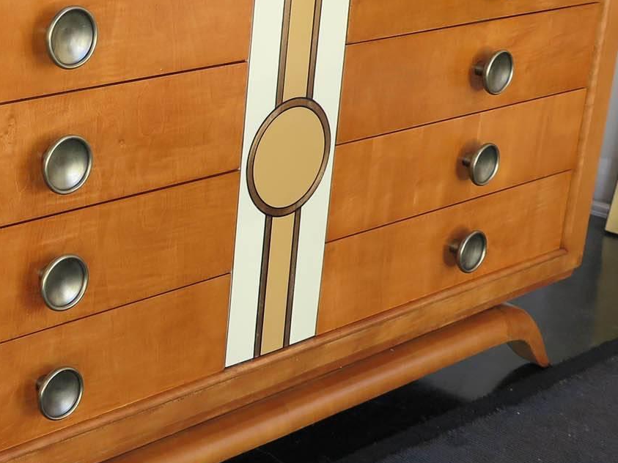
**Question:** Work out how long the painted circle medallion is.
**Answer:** around 0.6 feet

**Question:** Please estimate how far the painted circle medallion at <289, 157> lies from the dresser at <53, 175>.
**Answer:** around 1.5 feet

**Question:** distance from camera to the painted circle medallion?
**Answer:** around 8.8 feet

